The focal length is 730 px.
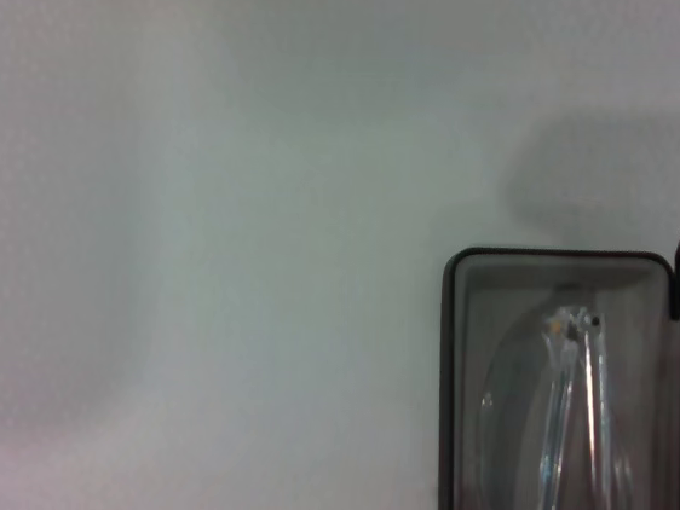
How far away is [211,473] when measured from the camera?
0.234m

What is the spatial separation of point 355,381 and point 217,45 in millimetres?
120

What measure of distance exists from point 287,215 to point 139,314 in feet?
0.188

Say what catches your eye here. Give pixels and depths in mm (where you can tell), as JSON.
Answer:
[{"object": "glasses", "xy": [570, 424]}, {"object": "case", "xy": [459, 376], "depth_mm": 238}]

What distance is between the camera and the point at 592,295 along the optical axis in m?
0.240

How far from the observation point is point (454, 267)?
0.788 ft

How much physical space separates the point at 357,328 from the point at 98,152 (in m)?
0.102

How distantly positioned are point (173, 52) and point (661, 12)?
167 millimetres

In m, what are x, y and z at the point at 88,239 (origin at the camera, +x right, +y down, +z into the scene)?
(-0.081, -0.005, 0.237)

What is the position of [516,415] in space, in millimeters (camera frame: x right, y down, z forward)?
(57, 52, 237)

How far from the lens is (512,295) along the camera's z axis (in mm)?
240

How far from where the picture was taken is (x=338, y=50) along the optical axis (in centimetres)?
24.7

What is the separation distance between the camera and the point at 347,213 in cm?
24.4

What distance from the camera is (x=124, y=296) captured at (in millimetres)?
236

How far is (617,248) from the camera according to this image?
0.816ft
